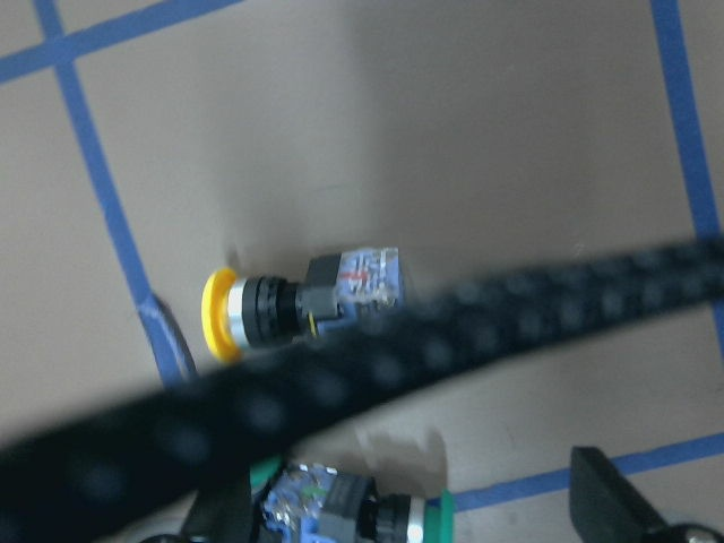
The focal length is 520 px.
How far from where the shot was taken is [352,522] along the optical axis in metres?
0.208

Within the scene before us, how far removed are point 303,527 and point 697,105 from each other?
9.06 inches

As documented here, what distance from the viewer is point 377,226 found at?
225mm

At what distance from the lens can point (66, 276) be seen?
0.240 meters

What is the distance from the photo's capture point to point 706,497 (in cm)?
23.5

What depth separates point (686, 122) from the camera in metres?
0.209

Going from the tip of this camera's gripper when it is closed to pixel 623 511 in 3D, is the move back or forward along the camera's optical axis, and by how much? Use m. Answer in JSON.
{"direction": "back", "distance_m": 0.047}

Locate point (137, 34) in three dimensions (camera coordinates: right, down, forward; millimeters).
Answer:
(-95, -100, 219)

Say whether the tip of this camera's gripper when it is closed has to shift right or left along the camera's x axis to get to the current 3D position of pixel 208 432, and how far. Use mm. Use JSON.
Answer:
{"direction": "left", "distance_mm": 60}

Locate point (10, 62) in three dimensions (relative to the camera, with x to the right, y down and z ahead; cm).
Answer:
(-15.2, -9.1, 22.4)

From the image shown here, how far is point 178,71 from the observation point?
220 millimetres

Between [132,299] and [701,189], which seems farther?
[132,299]

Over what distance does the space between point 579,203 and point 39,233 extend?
0.779 feet

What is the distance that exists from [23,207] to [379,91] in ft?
0.549

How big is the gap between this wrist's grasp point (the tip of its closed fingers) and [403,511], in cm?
6.6

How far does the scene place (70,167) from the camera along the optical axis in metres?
0.231

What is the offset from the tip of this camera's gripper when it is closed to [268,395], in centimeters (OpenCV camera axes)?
(-4.4, -1.8, 1.1)

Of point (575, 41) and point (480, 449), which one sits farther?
point (480, 449)

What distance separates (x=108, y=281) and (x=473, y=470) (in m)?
0.188

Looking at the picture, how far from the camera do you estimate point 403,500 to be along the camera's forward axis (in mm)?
219

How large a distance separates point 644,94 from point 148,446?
0.718 feet

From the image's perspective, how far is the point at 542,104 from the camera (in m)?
0.212

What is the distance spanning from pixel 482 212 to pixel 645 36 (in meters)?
0.091

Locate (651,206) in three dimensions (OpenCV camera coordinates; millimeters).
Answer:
(117, -28, 215)
